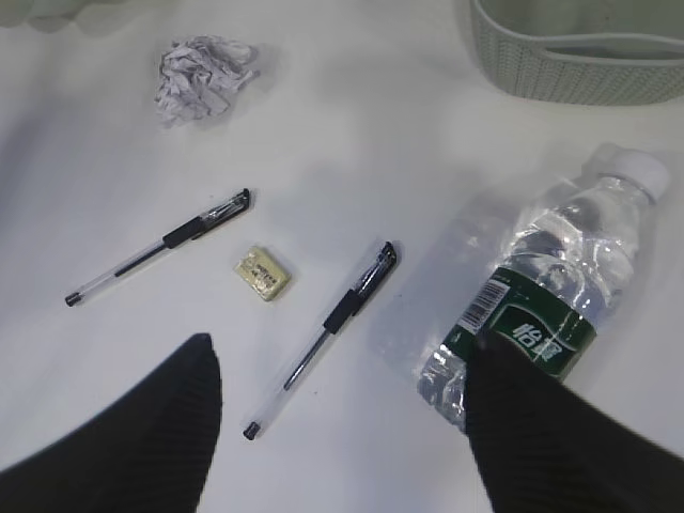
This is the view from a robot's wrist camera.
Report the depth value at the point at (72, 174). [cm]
~40cm
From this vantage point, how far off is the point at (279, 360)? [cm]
~34cm
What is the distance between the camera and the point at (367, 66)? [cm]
~37cm
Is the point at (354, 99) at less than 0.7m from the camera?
yes
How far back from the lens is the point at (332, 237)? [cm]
~35cm
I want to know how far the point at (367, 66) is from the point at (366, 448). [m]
~0.25m
